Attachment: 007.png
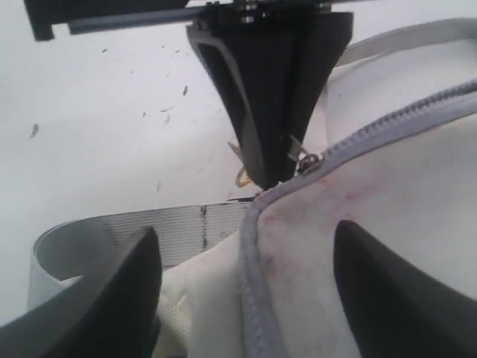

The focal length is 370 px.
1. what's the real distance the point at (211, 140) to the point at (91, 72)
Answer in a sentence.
The direct distance between the point at (211, 140) and the point at (91, 72) works out to 0.122 m.
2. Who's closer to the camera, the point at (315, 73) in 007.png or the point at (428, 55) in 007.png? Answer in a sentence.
Of the point at (315, 73) in 007.png and the point at (428, 55) in 007.png, the camera is closer to the point at (315, 73) in 007.png.
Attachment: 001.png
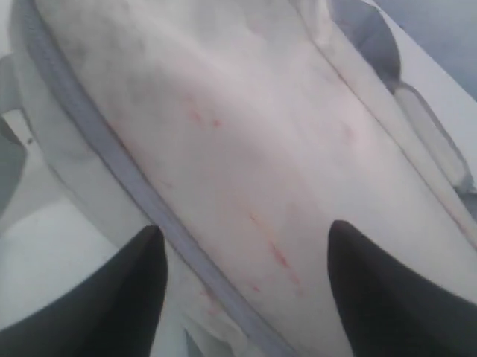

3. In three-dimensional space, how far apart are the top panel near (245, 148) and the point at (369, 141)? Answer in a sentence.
Between the top panel near (245, 148) and the point at (369, 141), the distance is 0.101 m.
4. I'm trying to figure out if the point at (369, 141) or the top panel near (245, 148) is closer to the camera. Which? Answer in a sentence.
Between the point at (369, 141) and the top panel near (245, 148), the one closer to the camera is the top panel near (245, 148).
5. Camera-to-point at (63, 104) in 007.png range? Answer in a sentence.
The point at (63, 104) in 007.png sits 0.303 m from the camera.
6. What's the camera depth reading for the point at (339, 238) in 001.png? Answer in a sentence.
Seen from the camera, the point at (339, 238) in 001.png lies at a depth of 0.105 m.
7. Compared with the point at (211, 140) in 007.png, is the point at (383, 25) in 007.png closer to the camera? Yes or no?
no
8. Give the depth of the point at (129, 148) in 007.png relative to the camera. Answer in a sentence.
The distance between the lens and the point at (129, 148) in 007.png is 0.288 m.
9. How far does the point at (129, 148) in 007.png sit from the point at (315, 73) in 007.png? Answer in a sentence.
A straight line from the point at (315, 73) in 007.png to the point at (129, 148) in 007.png would be 0.191 m long.
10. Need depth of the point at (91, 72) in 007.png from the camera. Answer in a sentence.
The point at (91, 72) in 007.png has a depth from the camera of 0.316 m.
